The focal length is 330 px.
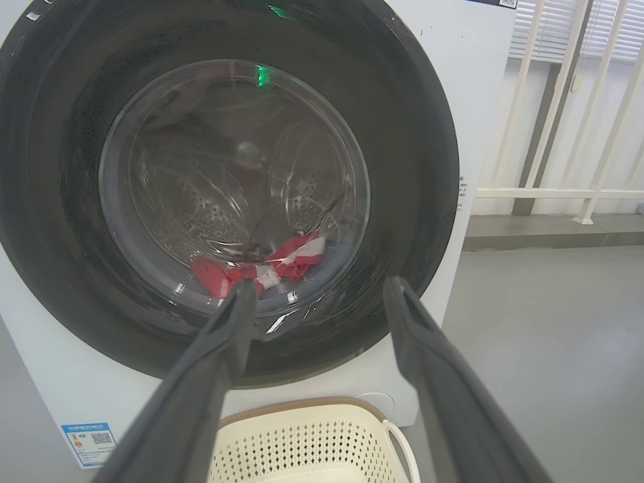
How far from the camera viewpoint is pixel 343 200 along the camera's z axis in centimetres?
43.1

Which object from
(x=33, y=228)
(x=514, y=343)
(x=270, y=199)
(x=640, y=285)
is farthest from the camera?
(x=640, y=285)

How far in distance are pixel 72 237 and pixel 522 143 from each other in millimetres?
1660

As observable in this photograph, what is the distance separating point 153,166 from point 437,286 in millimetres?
415

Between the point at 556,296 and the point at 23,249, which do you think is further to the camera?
the point at 556,296

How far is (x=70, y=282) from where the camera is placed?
1.145 ft

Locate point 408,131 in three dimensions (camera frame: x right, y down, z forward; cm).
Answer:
(8.9, -11.4, 33.2)

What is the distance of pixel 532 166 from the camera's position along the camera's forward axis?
57.52 inches

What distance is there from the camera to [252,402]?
0.51m

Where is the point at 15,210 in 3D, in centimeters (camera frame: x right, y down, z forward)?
(-29.2, -3.0, 29.5)

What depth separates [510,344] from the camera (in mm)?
870

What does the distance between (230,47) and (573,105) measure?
61.69 inches

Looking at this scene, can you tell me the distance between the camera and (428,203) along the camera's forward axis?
14.54 inches

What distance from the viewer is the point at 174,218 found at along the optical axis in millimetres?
445

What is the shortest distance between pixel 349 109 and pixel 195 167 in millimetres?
211

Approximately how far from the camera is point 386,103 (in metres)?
0.32

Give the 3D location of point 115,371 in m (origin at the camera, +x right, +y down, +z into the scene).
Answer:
(-0.284, 0.179, 0.442)

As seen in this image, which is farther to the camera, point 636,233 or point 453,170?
point 636,233

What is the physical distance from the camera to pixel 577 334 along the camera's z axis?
0.91 m

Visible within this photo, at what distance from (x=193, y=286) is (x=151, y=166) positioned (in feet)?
0.55

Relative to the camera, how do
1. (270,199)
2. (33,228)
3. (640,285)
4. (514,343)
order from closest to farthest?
(33,228)
(270,199)
(514,343)
(640,285)

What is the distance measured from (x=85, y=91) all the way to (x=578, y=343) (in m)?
1.16
